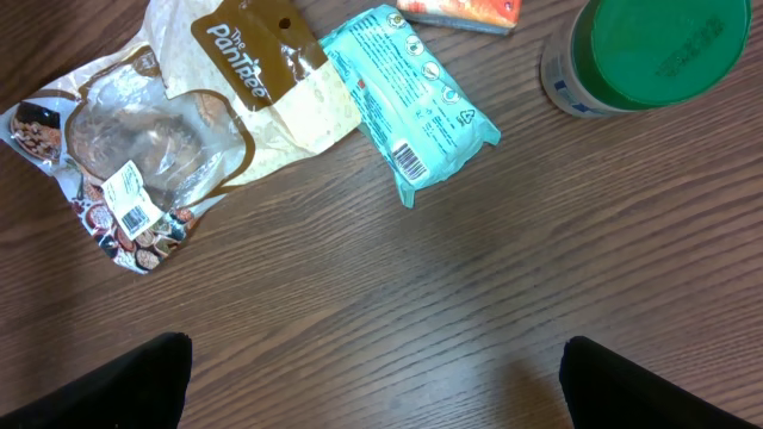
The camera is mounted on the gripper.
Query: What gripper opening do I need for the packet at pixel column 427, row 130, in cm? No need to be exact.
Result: The packet at pixel column 427, row 130: about 6 centimetres.
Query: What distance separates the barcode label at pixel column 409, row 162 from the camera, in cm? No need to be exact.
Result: Estimated at 26 centimetres.
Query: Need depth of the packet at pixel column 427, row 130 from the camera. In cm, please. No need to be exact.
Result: Approximately 25 centimetres.
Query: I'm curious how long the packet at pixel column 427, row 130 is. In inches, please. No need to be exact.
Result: close to 5 inches
